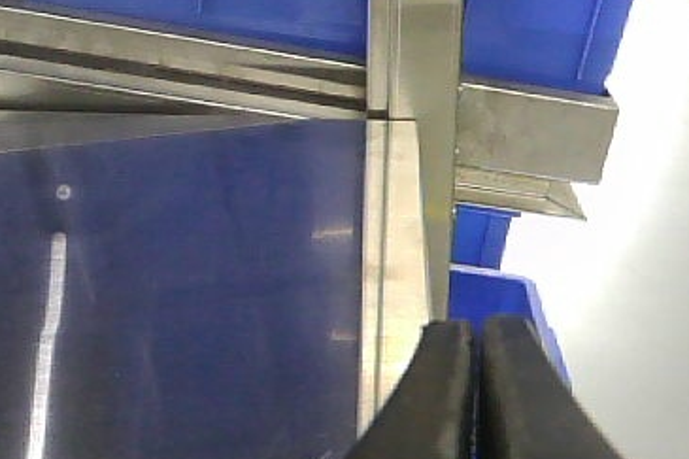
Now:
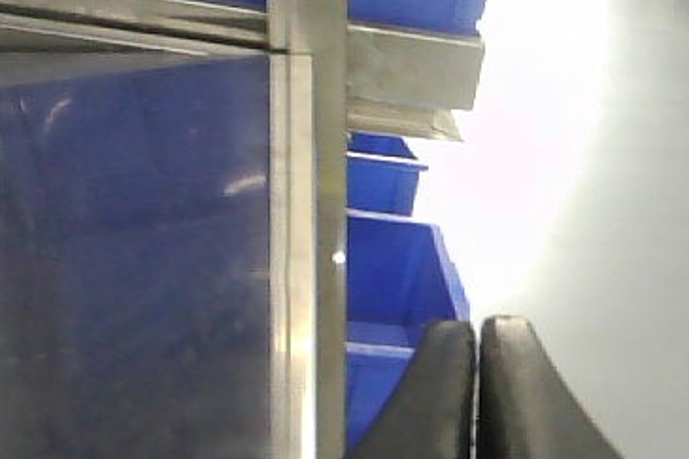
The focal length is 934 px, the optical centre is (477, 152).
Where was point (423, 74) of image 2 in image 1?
[541, 139]
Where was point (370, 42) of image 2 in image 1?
[482, 101]
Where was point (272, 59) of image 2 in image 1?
[370, 124]
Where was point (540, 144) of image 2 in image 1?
[627, 172]
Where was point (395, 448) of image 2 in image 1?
on the gripper
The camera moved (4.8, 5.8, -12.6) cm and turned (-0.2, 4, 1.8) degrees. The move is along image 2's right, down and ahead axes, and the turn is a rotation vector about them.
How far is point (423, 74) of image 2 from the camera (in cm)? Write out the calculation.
Match in image 1: (541, 139)
Lens distortion: small
With the camera's turn undone = (541, 139) rotated by (0.2, -4, -1.8) degrees = (475, 135)
Disparity in y = 135 - 74 = 61 px
Pixels from centre = 135 - 152 = -17 px
Depth = (focal length * move down - pixels from centre * move ahead) / disparity = (934 * 5.8 - (-17) * (-12.6)) / 61 = (5417.2 - 214.2) / 61 = 5203 / 61 = 85.3 cm
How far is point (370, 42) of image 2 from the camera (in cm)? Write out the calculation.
Match in image 1: (482, 101)
Lens distortion: small
With the camera's turn undone = (482, 101) rotated by (0.2, -4, -1.8) degrees = (415, 99)
Disparity in y = 99 - 42 = 57 px
Pixels from centre = 99 - 152 = -53 px
Depth = (focal length * move down - pixels from centre * move ahead) / disparity = (934 * 5.8 - (-53) * (-12.6)) / 57 = (5417.2 - 667.8) / 57 = 4749.4 / 57 = 83.3 cm
